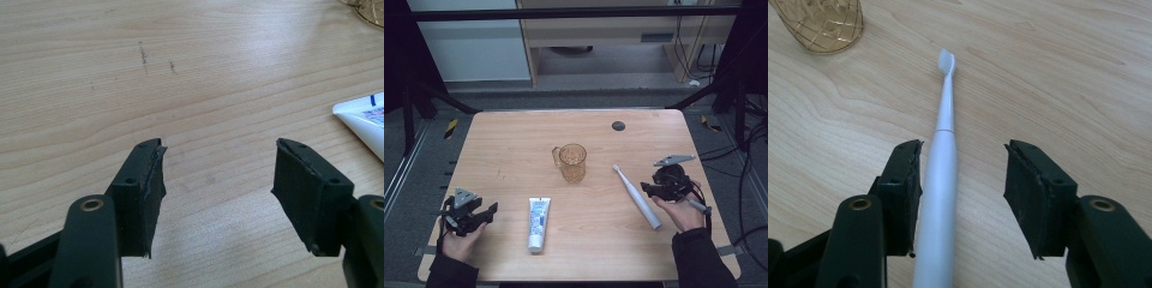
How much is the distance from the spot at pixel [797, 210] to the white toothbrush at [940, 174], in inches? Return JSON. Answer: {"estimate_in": 4.4}
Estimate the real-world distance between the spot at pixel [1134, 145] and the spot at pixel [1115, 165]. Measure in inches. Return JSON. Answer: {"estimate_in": 1.0}
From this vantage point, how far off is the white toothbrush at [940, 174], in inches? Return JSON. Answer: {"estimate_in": 7.4}
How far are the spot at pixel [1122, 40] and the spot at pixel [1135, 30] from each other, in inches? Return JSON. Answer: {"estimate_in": 0.8}
